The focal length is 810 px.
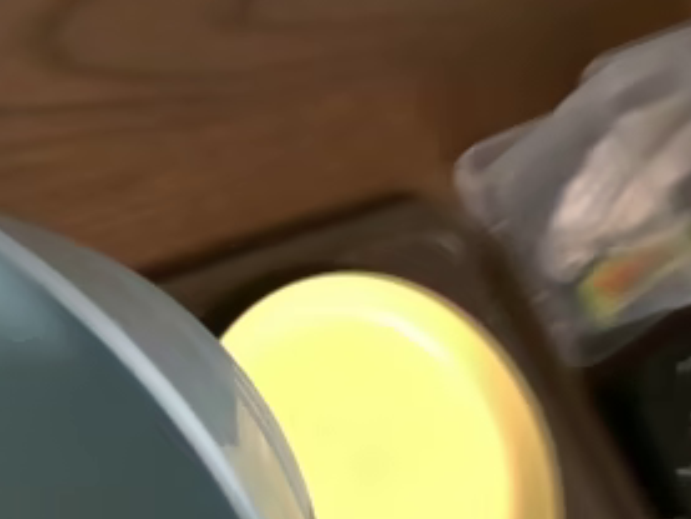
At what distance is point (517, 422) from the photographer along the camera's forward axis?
15.58 inches

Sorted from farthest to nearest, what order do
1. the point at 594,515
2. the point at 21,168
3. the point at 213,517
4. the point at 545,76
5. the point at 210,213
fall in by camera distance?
the point at 545,76
the point at 594,515
the point at 210,213
the point at 21,168
the point at 213,517

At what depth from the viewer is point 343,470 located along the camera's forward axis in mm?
355

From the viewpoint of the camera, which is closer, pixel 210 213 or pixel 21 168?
pixel 21 168

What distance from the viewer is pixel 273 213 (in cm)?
39.7

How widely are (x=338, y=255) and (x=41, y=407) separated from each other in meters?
0.28

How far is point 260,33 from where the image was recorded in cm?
44.1

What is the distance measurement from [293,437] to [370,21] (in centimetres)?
26.2

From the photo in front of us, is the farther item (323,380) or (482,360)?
(482,360)

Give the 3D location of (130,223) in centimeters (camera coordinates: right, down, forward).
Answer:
(-9.5, -1.6, 35.6)

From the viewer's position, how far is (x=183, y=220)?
0.37 metres

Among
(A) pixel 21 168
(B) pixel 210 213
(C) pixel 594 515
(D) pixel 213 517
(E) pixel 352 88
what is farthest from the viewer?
(E) pixel 352 88

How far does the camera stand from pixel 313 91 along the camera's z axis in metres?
0.44

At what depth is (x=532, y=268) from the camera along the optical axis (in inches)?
17.93

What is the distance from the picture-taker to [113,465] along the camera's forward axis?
0.412 ft

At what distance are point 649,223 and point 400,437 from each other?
230mm

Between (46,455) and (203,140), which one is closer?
(46,455)

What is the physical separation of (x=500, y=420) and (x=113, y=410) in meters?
0.30

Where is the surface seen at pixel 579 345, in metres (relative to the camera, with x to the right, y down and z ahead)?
(0.130, 0.049, 0.455)

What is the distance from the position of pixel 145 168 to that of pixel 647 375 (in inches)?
12.30

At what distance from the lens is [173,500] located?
0.12 m

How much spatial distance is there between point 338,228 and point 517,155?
0.13 metres

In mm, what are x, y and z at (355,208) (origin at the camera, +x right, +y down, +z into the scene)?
(5, -26, 423)
